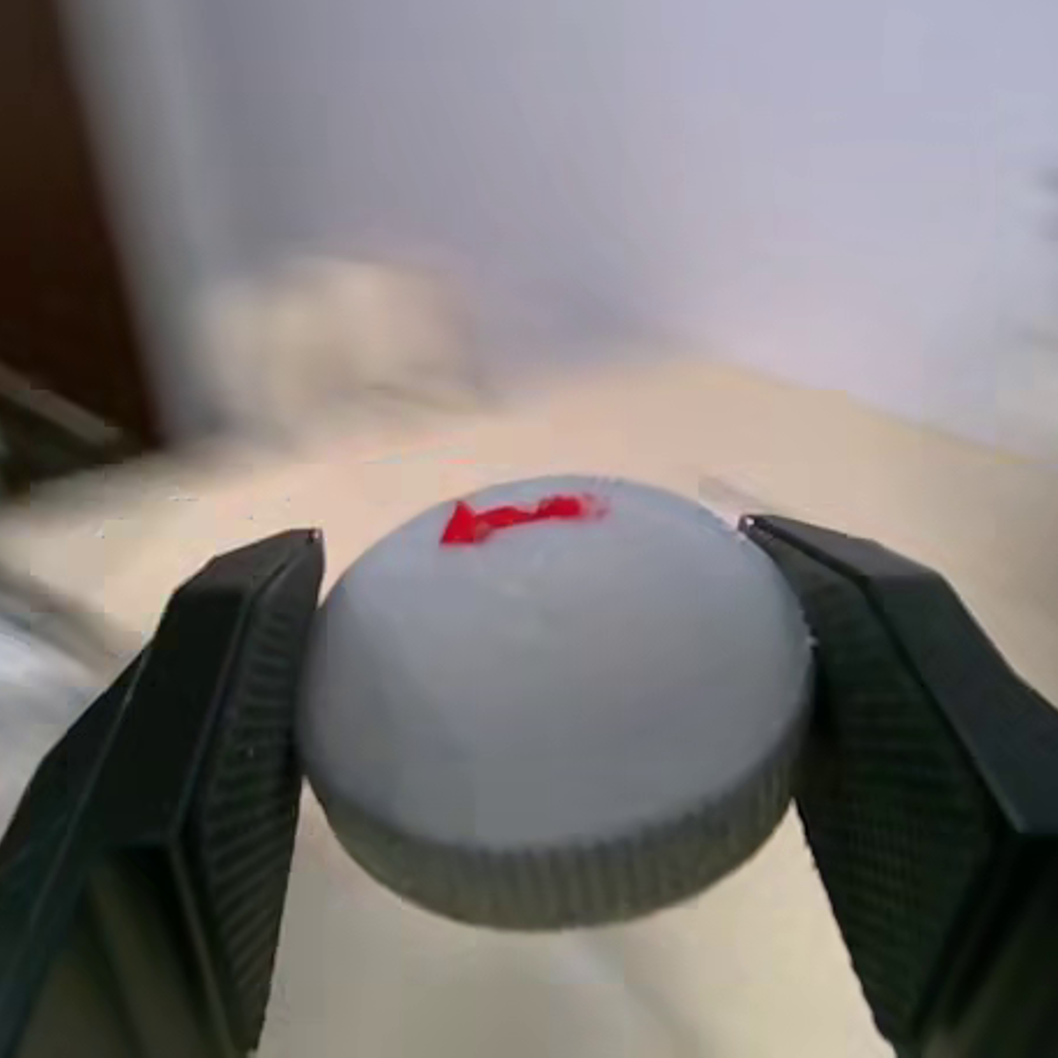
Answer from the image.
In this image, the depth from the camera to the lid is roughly 3 in.
